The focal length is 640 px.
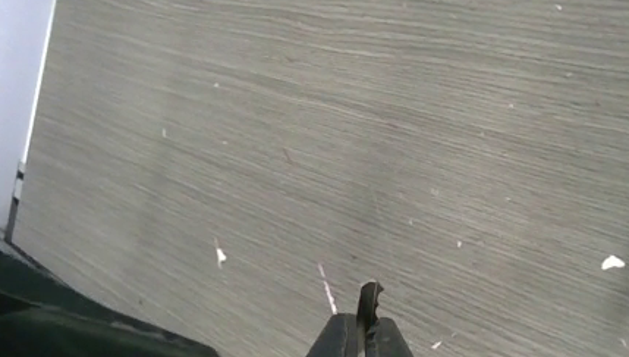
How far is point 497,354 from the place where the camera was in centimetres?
31.8

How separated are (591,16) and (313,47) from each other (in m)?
0.18

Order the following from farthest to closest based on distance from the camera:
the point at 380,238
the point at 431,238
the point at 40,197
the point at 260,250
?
the point at 40,197, the point at 260,250, the point at 380,238, the point at 431,238

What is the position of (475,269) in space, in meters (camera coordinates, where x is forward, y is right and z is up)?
(0.333, 0.087, -0.049)

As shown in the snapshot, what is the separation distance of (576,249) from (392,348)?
8.58 inches

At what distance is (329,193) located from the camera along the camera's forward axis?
407mm

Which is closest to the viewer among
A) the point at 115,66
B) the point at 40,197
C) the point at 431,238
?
the point at 431,238

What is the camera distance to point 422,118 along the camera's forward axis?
367 millimetres

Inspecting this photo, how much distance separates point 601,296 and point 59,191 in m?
0.52

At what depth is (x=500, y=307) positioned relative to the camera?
320 mm

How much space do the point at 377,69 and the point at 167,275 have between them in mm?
241

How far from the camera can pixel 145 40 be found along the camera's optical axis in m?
0.56

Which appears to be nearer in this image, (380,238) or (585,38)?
(585,38)

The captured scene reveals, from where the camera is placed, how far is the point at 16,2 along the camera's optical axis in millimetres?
723

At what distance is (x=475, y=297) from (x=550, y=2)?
0.16 m

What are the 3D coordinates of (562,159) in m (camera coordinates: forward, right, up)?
(0.309, 0.124, 0.010)

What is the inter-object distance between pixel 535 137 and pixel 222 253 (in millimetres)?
247

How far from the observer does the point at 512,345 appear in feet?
1.03

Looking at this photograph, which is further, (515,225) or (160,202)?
(160,202)

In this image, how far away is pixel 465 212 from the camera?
341 mm

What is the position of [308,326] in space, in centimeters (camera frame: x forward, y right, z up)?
(40.6, -0.3, -9.6)

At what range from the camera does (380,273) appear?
374mm
